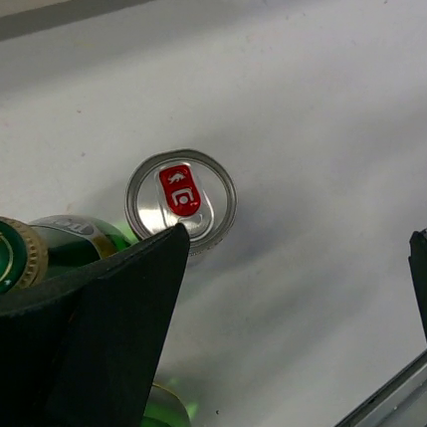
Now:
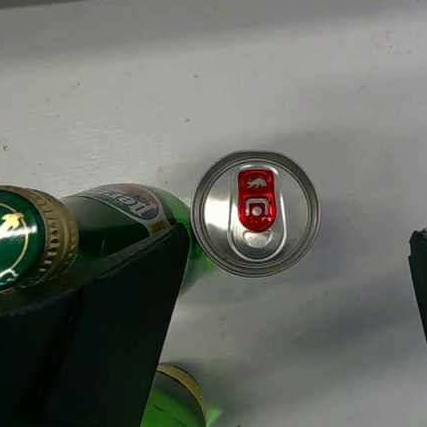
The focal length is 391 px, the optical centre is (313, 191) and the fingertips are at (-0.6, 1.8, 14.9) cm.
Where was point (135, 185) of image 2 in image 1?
[60, 215]
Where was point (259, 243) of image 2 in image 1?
[192, 224]
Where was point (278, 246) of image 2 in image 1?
[209, 223]
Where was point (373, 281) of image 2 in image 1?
[297, 249]
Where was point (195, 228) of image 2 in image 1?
[134, 225]
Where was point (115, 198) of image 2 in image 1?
[54, 223]
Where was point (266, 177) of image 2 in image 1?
[183, 171]
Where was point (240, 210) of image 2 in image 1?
[169, 202]
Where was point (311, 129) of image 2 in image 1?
[204, 133]
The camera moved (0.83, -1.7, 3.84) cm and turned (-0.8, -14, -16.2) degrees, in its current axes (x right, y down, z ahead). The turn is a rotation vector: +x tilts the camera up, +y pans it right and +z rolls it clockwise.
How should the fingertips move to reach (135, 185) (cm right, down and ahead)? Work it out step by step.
In image 1: (60, 215)
Lens distortion: small
Without the rotation = (60, 215) rotated by (0.8, 14, 16.2) degrees = (182, 156)
Parallax in x = 182 - 135 = 47 px
Pixels from centre = 182 - 313 = -131 px
Depth = (focal length * move right - pixels from centre * move ahead) / parallax = (391 * 0.83 - (-131) * 3.84) / 47 = (324.53 - (-503.04)) / 47 = 827.57 / 47 = 17.6 cm
Right of the camera = (x - centre x) * depth / focal length = (135 - 313) * 17.6 / 391 = -8.0 cm
Down from the camera = (y - centre y) * depth / focal length = (185 - 191) * 17.6 / 391 = -0.3 cm
From the fingertips = (right, down, depth) - fingertips = (-8.0, -0.3, 17.6) - (-0.6, 1.8, 14.9) = (-7.4, -2.1, 2.7) cm
Between the fingers? no
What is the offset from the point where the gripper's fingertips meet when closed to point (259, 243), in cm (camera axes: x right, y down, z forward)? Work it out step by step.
In image 1: (192, 224)
Lens distortion: small
Without the rotation = (192, 224) rotated by (0.8, 14, 16.2) degrees = (287, 197)
Parallax in y = 197 - 243 = -46 px
Pixels from centre = 197 - 191 = 6 px
Depth = (focal length * move down - pixels from centre * move ahead) / parallax = (391 * (-1.7) - 6 * 3.84) / (-46) = (-664.7 - 23.04) / (-46) = -687.74 / (-46) = 15.0 cm
Right of the camera = (x - centre x) * depth / focal length = (259 - 313) * 15.0 / 391 = -2.1 cm
Down from the camera = (y - centre y) * depth / focal length = (243 - 191) * 15.0 / 391 = 2.0 cm
From the fingertips = (right, down, depth) - fingertips = (-2.1, 2.0, 15.0) - (-0.6, 1.8, 14.9) = (-1.5, 0.2, 0.1) cm
Between the fingers? yes
